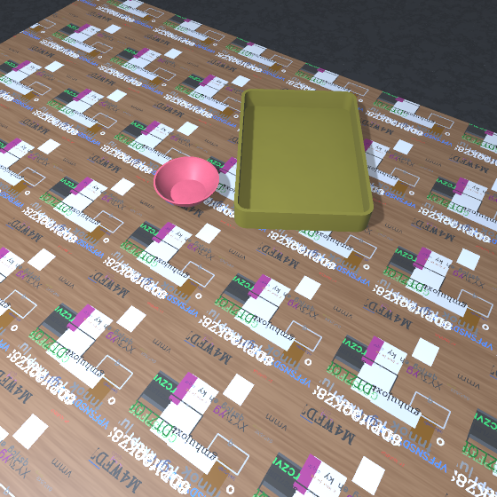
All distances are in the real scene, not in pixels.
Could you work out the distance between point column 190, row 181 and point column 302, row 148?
7.1 inches.
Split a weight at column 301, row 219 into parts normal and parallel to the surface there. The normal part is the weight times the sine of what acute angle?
0 deg.
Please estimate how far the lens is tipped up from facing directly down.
36 deg.
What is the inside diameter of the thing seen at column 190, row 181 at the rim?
3.4 inches.
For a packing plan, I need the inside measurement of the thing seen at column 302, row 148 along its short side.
6.9 inches.
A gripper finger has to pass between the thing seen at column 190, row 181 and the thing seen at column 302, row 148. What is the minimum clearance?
0.9 inches.
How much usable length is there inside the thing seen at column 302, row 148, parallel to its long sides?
9.9 inches.
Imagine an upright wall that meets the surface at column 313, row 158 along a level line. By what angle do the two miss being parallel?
90 deg.
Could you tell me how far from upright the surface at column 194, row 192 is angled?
90 deg.
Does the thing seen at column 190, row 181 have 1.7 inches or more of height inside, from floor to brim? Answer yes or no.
No.
